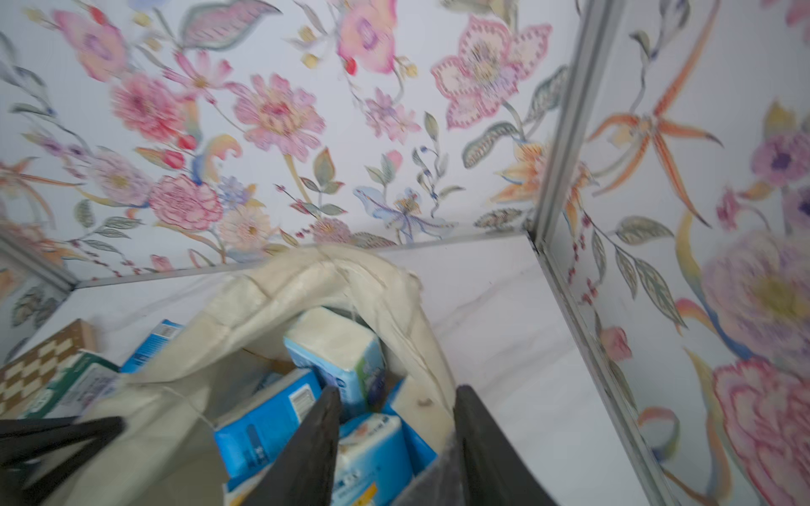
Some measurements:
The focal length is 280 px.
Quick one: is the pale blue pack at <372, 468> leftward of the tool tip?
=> Yep
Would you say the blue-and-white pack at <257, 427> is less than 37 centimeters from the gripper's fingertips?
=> Yep
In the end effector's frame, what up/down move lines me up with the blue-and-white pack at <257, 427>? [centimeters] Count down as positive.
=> 16.2
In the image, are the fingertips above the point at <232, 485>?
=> Yep
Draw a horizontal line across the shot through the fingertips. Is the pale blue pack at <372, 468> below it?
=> Yep
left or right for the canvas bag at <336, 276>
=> left
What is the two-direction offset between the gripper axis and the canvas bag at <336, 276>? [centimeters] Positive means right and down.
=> (-6.2, 6.7)
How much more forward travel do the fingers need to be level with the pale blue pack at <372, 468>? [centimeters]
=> 6.7
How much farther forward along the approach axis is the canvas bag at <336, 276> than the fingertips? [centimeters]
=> 17.6
